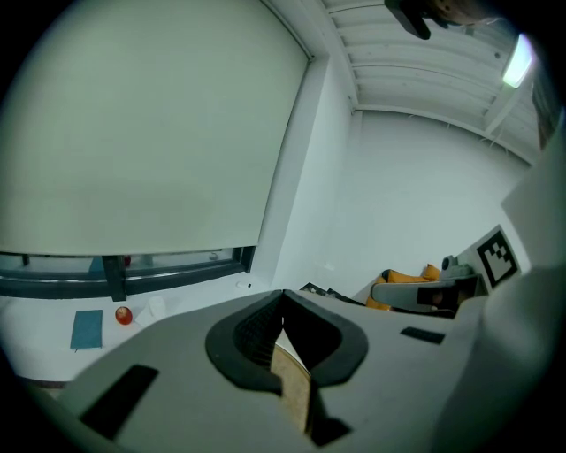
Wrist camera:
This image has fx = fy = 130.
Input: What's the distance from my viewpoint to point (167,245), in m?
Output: 0.5 meters
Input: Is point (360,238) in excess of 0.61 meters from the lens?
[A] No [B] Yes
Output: B
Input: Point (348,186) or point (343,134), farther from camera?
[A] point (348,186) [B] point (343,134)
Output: A
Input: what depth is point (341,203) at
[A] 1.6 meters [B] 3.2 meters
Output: A
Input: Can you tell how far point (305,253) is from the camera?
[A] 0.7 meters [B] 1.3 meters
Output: B
